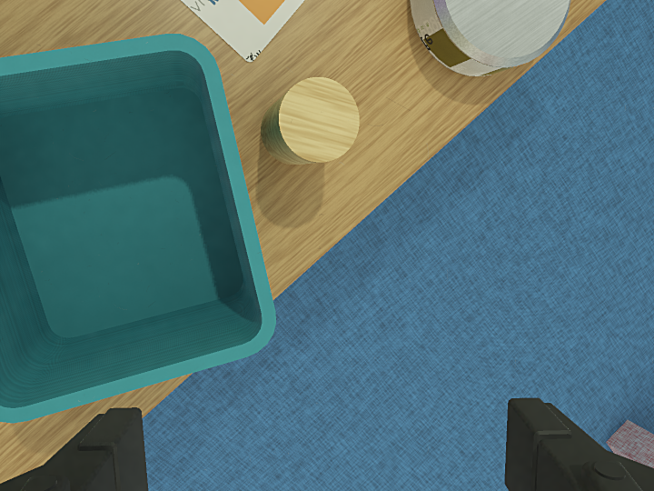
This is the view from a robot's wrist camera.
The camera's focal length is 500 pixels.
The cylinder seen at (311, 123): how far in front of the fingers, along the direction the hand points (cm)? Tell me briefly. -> Something like 12.2 cm.
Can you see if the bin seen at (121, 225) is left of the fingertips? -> Yep
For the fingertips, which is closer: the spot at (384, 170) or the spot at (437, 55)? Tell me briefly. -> I'd say the spot at (384, 170).
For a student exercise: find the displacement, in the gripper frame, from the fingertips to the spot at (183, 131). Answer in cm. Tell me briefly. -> It needs 7.2 cm left, 7.9 cm up and 16.5 cm forward.
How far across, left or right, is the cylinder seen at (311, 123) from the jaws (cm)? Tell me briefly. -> 0.5 cm left, roughly.
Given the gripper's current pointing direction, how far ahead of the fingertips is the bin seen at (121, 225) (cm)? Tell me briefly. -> Close to 15.6 cm.
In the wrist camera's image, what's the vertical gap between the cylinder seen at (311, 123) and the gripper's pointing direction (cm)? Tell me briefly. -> Target offset 8.0 cm up.
